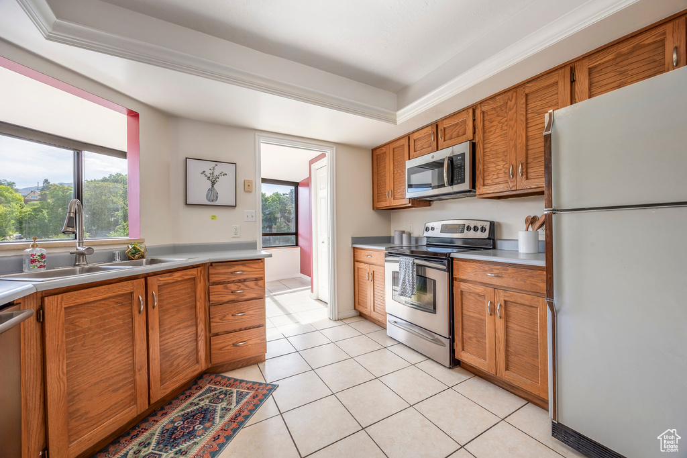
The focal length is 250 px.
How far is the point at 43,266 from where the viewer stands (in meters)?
1.51

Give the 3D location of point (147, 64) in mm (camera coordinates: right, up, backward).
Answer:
(-1258, 1056, -1629)

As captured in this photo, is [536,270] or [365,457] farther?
[536,270]

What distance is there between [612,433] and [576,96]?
1.87m

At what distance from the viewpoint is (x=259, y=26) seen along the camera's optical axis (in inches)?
70.5

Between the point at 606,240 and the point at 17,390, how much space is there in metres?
2.60

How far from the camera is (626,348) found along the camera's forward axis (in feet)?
3.64

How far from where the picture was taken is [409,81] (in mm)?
2506

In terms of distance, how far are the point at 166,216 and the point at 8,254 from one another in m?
1.00

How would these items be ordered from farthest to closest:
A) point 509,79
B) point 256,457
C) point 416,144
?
point 416,144
point 509,79
point 256,457

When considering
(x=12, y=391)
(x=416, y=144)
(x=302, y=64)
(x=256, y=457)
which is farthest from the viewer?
(x=416, y=144)

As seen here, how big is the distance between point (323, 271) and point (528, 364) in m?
2.85

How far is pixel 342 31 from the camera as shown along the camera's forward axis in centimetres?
185

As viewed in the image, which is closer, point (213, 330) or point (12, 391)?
point (12, 391)

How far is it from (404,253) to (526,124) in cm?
140

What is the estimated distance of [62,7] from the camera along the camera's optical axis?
142 centimetres

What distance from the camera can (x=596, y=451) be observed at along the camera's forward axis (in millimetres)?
1217

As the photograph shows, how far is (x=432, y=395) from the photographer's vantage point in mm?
1758

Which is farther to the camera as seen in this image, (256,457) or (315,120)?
(315,120)

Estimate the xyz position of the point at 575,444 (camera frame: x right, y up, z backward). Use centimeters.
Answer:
(117, -109, -128)

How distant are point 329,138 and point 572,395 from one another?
2.98 meters

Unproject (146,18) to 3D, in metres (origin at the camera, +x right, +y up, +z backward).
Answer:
(-1.28, 1.36, -1.65)

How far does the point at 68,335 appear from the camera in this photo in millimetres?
1205
